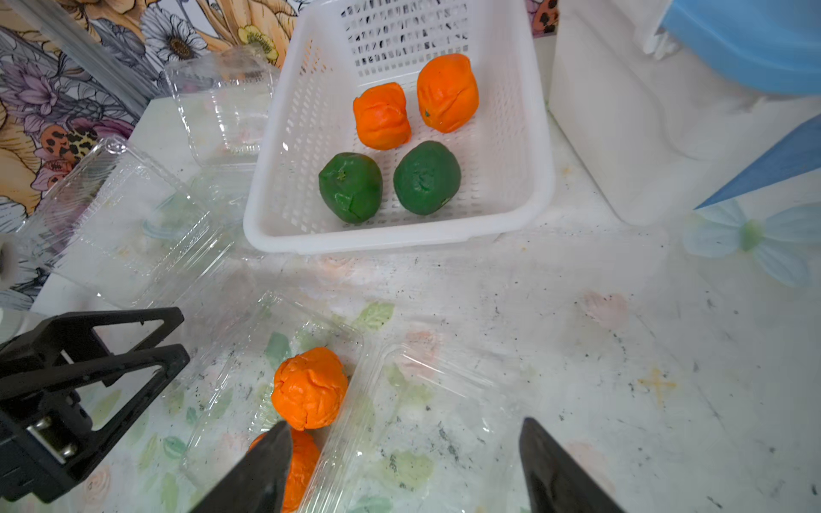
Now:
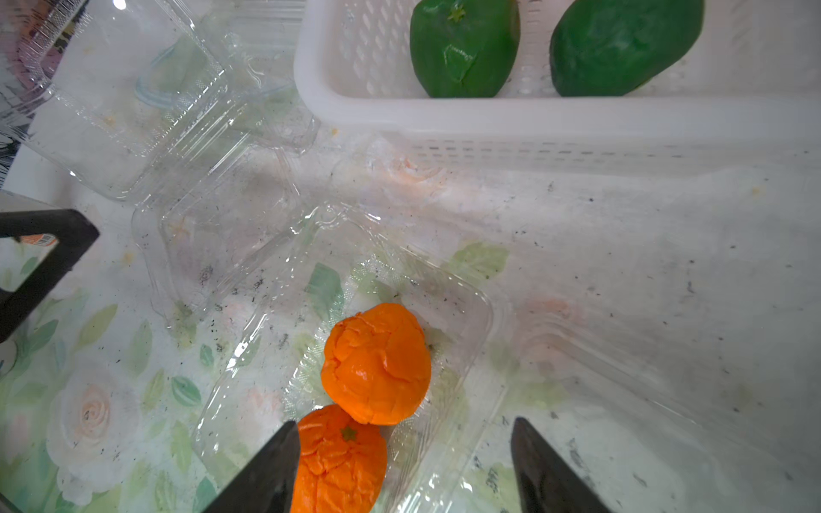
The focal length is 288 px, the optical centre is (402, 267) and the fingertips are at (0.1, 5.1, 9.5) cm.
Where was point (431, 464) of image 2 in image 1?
[352, 460]
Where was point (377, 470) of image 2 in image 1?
[307, 462]
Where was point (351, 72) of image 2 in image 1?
[280, 217]
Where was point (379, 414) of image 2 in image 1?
[310, 414]
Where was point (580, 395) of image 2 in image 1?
[443, 391]
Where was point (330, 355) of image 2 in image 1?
[277, 379]
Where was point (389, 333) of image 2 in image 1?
[316, 361]
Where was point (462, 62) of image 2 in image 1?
[345, 200]
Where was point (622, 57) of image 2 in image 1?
[419, 194]
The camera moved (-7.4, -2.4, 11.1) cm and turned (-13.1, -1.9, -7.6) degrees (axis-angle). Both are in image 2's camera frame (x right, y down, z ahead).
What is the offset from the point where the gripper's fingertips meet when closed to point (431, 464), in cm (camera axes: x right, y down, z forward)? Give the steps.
In image 1: (352, 460)
Lens distortion: small
Corrected for the turn = (352, 460) rotated by (13.1, 1.9, 7.6) degrees = (349, 369)
Parallax in y = 369 - 464 = -95 px
Pixels from centre = 369 - 267 = 102 px
Depth = (focal length × move down - pixels from centre × move ahead) / parallax = (288 × (-2.4) - 102 × 11.1) / (-95) = (-691.2 - 1132.2) / (-95) = -1823.4 / (-95) = 19.2 cm
Right of the camera ≈ 1.9 cm
Down from the camera ≈ 12.2 cm
From the fingertips = (right, down, depth) - fingertips = (1.9, 12.2, 19.2) - (0.1, 5.1, 9.5) = (1.8, 7.1, 9.7) cm
If I closed now, would that point be between the fingertips? no
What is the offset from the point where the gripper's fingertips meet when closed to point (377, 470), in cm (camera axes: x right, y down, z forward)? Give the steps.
In image 1: (307, 462)
Lens distortion: small
Corrected for the turn = (307, 462) rotated by (13.1, 1.9, 7.6) degrees = (309, 365)
Parallax in y = 365 - 470 = -105 px
Pixels from centre = 365 - 267 = 98 px
Depth = (focal length × move down - pixels from centre × move ahead) / parallax = (288 × (-2.4) - 98 × 11.1) / (-105) = (-691.2 - 1087.8) / (-105) = -1779 / (-105) = 16.9 cm
Right of the camera ≈ -1.5 cm
Down from the camera ≈ 11.1 cm
From the fingertips = (right, down, depth) - fingertips = (-1.5, 11.1, 16.9) - (0.1, 5.1, 9.5) = (-1.6, 6.0, 7.4) cm
If I closed now, would that point be between the fingertips? no
